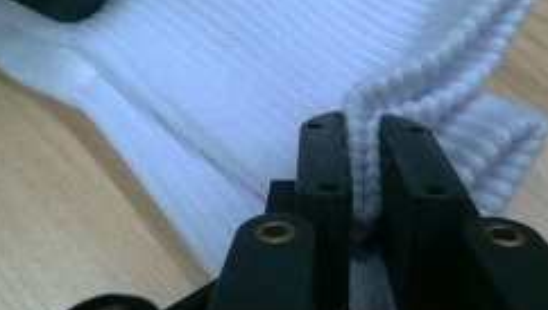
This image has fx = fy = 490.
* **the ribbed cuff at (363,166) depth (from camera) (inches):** 3.9
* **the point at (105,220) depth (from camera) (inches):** 4.9
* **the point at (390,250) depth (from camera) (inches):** 3.4
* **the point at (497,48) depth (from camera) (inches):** 4.6
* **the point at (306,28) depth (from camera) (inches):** 5.0
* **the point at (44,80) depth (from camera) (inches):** 5.1
